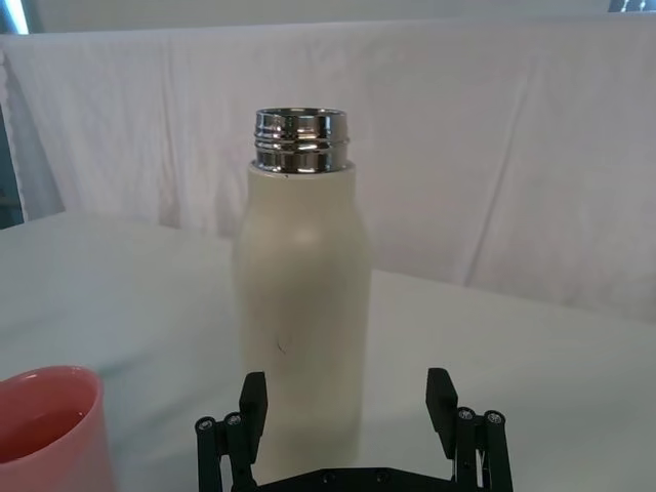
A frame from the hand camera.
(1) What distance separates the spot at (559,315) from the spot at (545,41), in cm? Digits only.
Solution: 29.7
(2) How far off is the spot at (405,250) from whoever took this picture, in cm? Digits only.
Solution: 57.3
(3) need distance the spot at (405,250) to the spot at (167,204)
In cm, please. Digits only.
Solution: 44.3
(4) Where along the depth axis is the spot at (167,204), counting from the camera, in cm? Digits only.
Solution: 73.4
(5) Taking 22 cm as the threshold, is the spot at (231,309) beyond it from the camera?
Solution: Yes.
